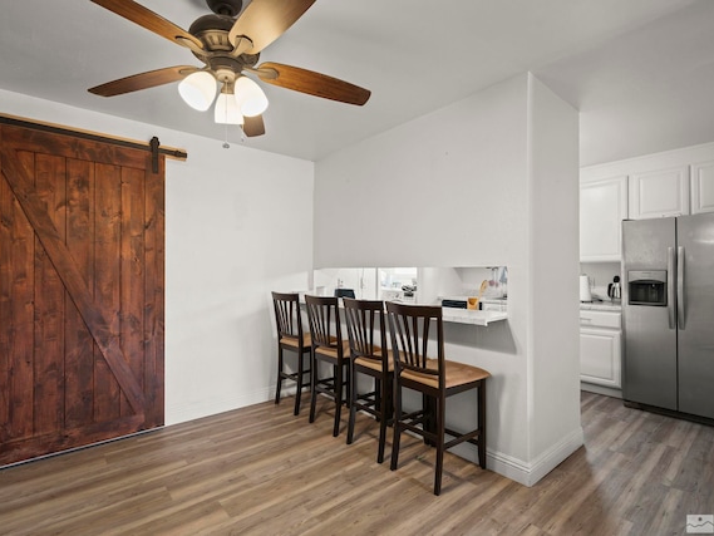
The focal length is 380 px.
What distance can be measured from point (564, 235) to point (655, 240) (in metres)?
1.51

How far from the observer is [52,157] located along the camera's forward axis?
2.78m

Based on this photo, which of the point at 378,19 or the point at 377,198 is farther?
the point at 377,198

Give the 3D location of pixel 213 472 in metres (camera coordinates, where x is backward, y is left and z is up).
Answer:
(-2.52, 0.93, -1.33)

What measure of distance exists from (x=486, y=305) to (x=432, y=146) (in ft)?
4.21

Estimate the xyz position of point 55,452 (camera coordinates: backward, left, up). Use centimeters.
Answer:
(-277, 215, -132)

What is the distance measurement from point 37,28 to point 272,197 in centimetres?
223

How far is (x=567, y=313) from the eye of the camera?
2719 mm

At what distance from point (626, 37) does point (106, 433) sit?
426cm

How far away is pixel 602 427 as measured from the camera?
316 centimetres

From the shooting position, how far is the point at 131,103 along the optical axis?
9.29 ft

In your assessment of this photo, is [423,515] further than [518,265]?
No

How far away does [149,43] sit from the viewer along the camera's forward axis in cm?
209

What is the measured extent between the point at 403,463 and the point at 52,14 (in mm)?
3175

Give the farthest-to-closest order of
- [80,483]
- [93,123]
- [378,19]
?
[93,123] → [80,483] → [378,19]

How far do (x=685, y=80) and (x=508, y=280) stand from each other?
1.68 m

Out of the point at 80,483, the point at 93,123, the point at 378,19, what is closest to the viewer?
the point at 378,19

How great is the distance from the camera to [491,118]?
2.58 meters

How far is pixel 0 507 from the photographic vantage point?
7.09 feet

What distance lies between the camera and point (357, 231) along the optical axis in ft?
12.3

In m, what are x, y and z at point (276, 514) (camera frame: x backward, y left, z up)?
(-2.09, 0.43, -1.33)

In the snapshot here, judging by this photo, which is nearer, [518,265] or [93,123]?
[518,265]

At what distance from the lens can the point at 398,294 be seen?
3.36 meters
